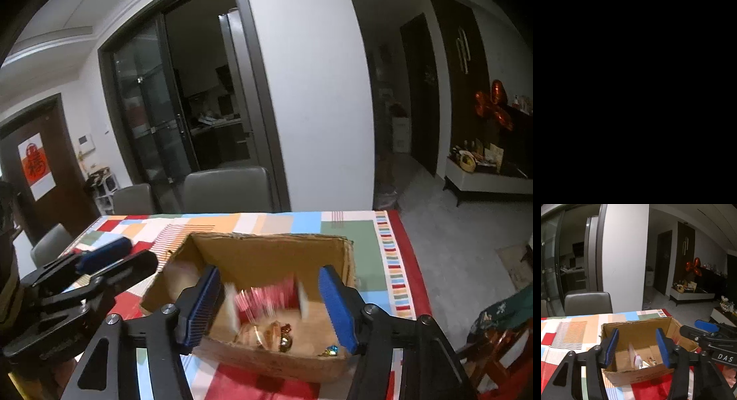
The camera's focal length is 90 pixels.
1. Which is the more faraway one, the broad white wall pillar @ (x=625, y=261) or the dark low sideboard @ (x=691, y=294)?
the dark low sideboard
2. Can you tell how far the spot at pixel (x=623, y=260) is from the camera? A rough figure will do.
1.1 m
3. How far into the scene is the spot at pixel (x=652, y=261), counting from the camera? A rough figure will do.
3.4 m
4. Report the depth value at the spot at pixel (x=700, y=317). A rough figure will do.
1.8 m
